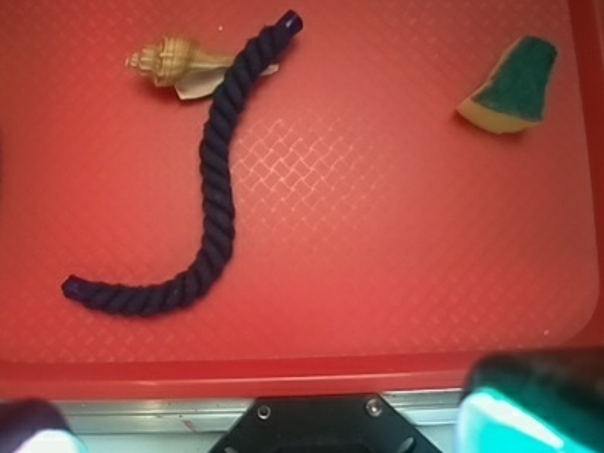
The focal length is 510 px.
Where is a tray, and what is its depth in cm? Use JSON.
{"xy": [428, 337], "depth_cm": 29.1}
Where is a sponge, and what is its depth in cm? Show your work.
Pixel: (513, 85)
Opposite edges: (493, 68), (544, 113)
Span in the image = √((544 − 493)² + (113 − 68)²) = 68 px
True span ≈ 4.0 cm
Distance from the camera = focal length × true span ÷ span in the image = 510 × 4.0 ÷ 68 = 30.0 cm
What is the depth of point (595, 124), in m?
0.30
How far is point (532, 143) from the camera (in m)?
0.30
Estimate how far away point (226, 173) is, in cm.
29.2
